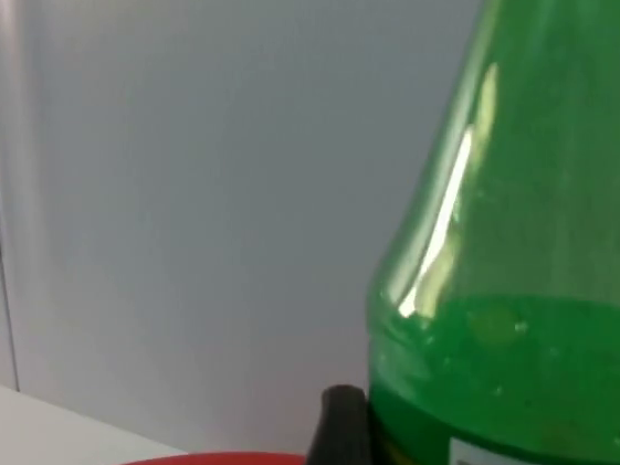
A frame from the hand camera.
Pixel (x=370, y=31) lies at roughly 0.268 m from the camera.
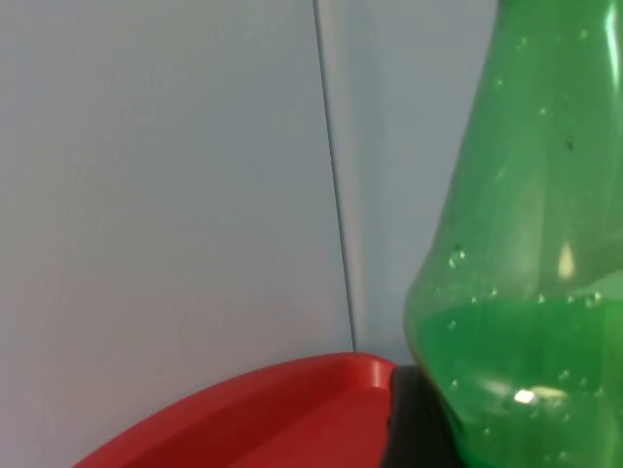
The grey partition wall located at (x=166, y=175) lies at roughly 0.286 m from the camera.
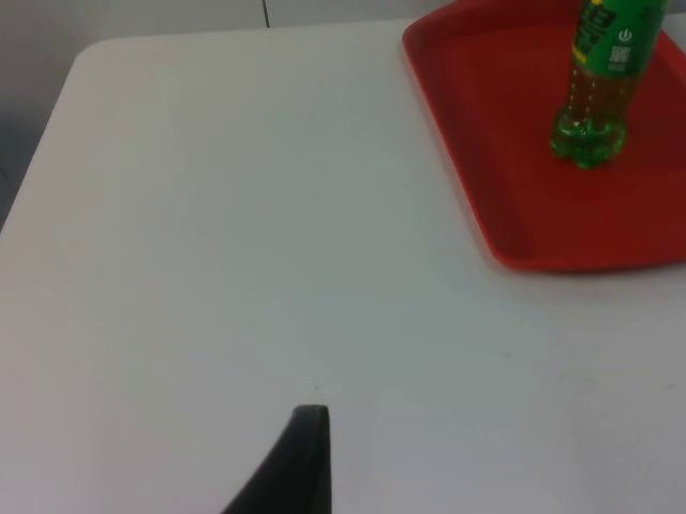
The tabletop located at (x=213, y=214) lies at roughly 0.553 m from the camera.
